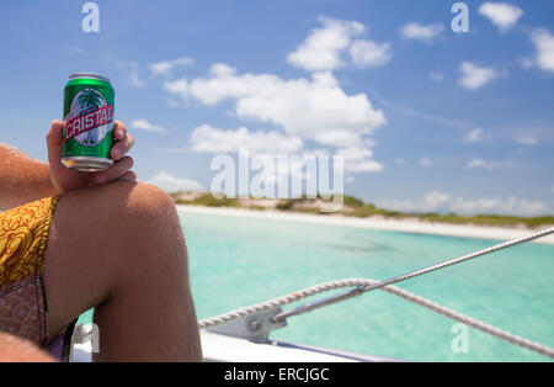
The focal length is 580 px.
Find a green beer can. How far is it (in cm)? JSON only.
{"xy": [88, 122], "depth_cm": 71.9}
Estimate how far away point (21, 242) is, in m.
0.642
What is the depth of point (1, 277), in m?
0.620
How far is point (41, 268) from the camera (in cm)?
62.4
